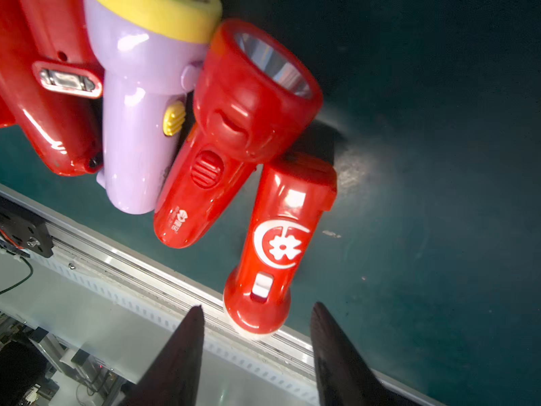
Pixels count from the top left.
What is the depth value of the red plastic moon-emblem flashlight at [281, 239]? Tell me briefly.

Approximately 115 millimeters.

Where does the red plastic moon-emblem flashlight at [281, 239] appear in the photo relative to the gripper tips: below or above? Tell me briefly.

The red plastic moon-emblem flashlight at [281, 239] appears above the gripper tips in the photo.

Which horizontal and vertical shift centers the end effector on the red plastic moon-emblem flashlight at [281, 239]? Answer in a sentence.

Translate 11 millimeters right and 18 millimeters up.

